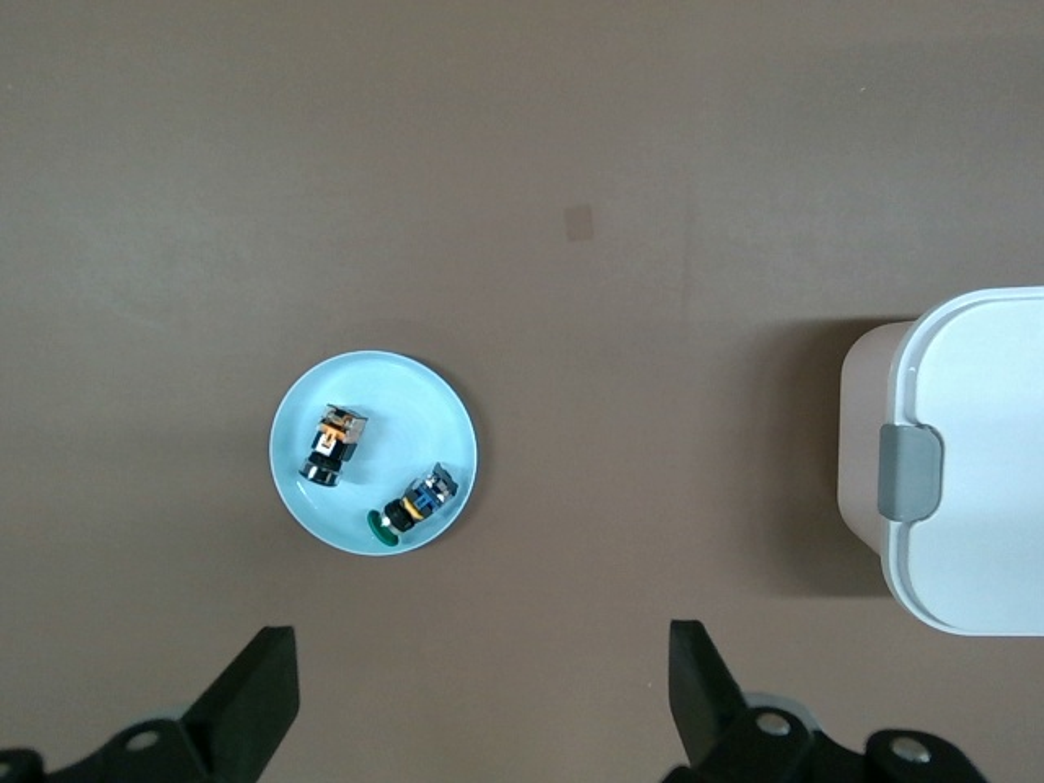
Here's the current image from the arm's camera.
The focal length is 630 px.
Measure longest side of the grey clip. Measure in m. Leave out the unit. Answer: 0.065
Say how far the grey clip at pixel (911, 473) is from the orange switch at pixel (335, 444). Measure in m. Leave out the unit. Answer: 0.434
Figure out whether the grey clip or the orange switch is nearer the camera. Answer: grey clip
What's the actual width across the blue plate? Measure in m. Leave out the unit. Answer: 0.187
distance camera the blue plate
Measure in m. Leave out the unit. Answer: 0.571
